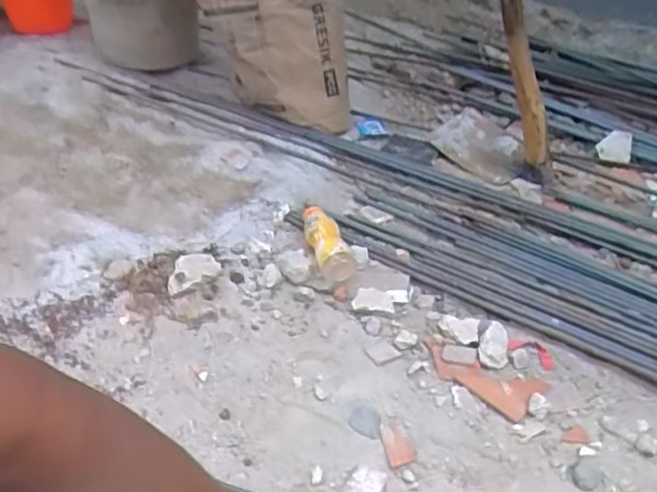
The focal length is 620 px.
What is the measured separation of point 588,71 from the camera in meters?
1.453

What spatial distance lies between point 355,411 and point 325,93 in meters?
0.722

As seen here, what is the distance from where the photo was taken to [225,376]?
0.817 m

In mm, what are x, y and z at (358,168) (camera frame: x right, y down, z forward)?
(61, -158, 1256)

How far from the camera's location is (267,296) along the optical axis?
96.1cm

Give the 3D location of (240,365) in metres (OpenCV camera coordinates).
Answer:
(-0.120, 0.162, 0.835)

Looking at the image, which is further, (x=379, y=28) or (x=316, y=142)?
(x=379, y=28)

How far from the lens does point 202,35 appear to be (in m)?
1.627

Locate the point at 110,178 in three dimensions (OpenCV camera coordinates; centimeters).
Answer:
(-43.0, -13.3, 121.4)

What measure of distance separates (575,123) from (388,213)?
1.842ft

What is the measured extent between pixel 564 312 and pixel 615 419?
188 millimetres

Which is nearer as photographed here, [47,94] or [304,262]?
[304,262]

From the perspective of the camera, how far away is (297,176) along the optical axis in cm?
122.2

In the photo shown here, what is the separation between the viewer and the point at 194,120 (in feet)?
4.579

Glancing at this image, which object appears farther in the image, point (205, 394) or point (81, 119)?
point (81, 119)

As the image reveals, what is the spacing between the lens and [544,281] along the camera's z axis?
3.336 feet

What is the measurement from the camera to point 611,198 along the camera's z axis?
120.7 centimetres

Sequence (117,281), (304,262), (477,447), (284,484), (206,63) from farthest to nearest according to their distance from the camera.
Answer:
(206,63) > (304,262) > (117,281) > (477,447) > (284,484)

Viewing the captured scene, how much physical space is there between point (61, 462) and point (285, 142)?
1.016 m

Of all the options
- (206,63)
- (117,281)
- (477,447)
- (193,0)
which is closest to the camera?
(477,447)

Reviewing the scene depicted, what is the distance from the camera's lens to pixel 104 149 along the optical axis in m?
1.298

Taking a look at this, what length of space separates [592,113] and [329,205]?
704 millimetres

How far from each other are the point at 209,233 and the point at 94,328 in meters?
0.284
